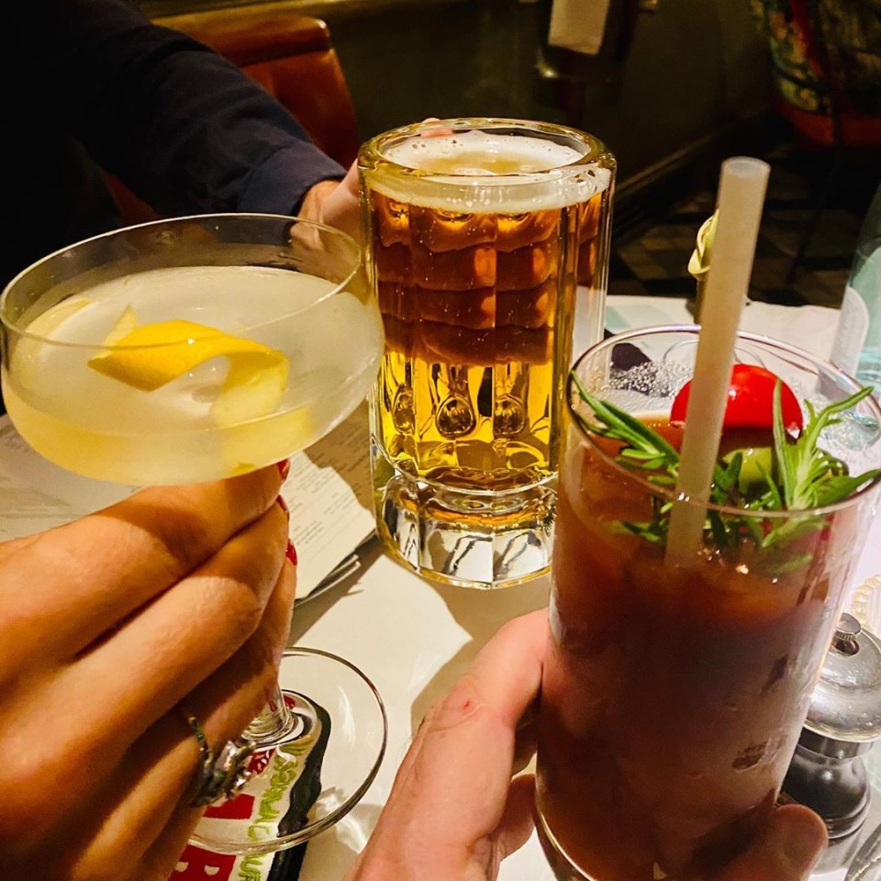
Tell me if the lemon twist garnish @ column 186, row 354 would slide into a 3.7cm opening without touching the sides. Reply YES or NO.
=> YES
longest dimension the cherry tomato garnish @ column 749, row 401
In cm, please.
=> Maybe 3cm.
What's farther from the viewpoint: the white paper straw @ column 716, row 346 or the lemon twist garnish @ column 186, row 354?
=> It's the lemon twist garnish.
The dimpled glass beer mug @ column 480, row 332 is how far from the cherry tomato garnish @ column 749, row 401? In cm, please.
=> That's roughly 12cm.
